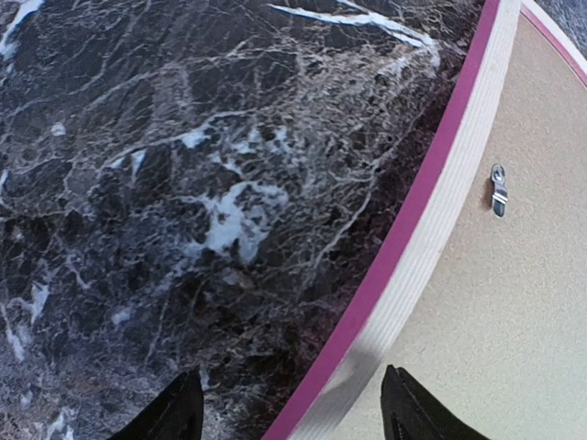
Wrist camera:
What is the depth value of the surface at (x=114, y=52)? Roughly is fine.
Looks like 11 cm.
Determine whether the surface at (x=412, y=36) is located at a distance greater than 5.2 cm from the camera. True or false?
true
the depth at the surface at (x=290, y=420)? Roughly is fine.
10 cm or so.
